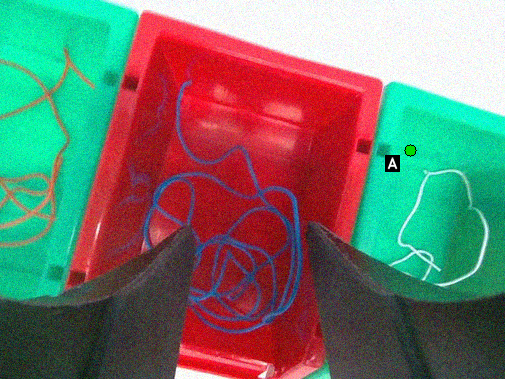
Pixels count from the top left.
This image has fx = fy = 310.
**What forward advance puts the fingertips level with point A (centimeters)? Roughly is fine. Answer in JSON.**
{"result_cm": 7}

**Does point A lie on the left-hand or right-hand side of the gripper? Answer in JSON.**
{"result": "right"}

